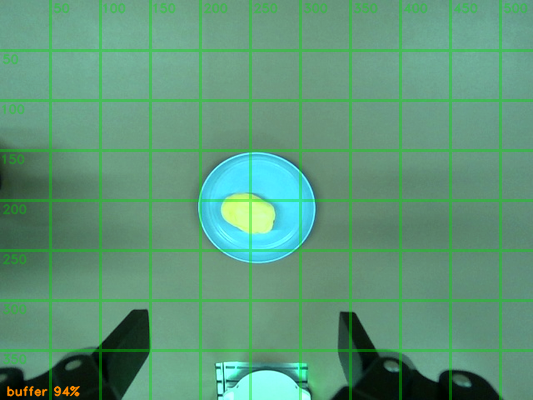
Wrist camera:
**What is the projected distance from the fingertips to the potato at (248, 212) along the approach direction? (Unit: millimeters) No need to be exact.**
357 mm along the approach axis.

